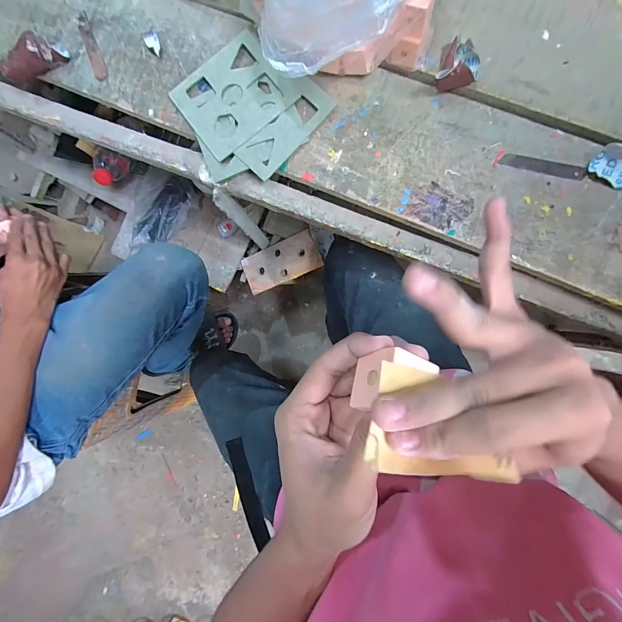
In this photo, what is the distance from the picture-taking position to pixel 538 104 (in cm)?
38.5

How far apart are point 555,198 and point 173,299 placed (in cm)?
50.5

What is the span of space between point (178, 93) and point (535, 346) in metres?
0.502

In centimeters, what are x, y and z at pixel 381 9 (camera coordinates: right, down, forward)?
(6.4, -27.2, 28.2)

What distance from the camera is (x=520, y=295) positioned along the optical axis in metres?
0.405

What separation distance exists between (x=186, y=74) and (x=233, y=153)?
141 millimetres

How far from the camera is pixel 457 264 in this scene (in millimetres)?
410

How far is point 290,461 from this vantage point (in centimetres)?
17.7

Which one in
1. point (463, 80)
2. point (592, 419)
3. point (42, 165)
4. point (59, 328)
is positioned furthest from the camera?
point (42, 165)

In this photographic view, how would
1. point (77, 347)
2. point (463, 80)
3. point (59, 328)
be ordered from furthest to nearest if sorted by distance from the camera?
1. point (59, 328)
2. point (77, 347)
3. point (463, 80)

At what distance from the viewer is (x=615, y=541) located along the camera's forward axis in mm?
205

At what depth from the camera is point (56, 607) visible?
118.6 cm

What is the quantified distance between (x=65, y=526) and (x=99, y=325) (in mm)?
1250

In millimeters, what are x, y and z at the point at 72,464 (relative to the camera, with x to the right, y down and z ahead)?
(-833, 537, 1094)

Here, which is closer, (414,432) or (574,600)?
(414,432)

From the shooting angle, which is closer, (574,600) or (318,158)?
(574,600)

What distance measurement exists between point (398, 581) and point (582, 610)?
3.92 inches

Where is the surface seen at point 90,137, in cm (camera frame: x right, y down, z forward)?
(-33.5, -26.4, 47.6)

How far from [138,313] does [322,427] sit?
13.21 inches

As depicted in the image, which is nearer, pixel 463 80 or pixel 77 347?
pixel 463 80

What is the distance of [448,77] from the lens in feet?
1.195

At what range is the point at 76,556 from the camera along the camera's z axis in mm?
1190

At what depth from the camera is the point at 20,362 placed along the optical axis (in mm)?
428
